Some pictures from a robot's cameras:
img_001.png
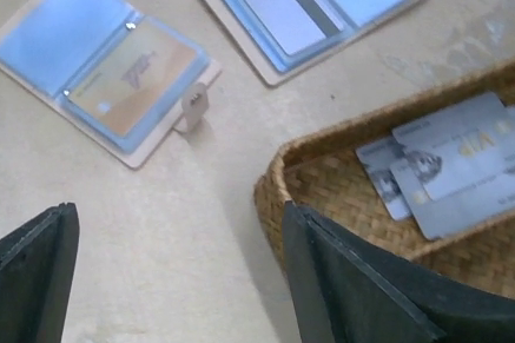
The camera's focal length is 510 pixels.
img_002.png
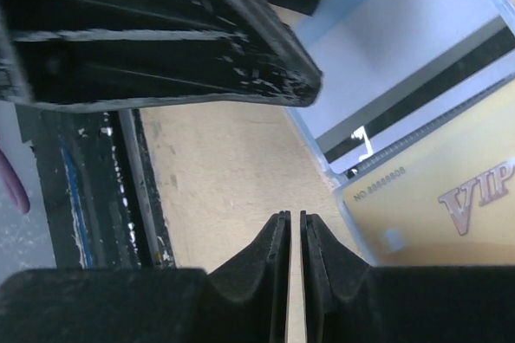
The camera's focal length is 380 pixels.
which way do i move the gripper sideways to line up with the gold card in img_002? right
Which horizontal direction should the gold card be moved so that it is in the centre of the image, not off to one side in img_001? right
